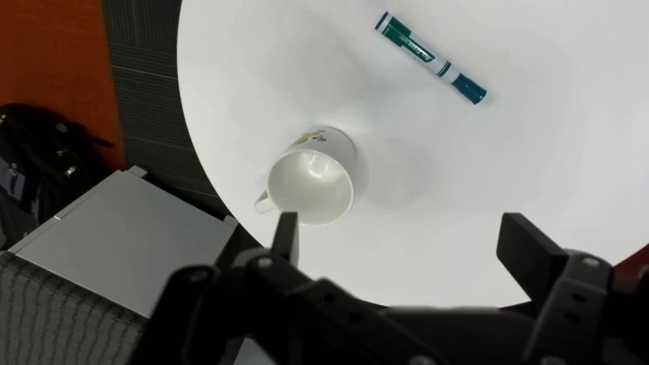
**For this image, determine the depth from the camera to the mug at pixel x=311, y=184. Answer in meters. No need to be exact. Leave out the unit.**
0.48

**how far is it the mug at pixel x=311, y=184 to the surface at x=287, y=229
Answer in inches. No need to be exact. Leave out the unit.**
13

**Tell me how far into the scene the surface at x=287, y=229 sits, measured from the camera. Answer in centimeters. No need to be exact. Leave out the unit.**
14

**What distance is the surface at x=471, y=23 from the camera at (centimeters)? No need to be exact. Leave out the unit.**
36

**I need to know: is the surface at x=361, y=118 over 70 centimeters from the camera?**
no

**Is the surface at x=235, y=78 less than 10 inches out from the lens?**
no

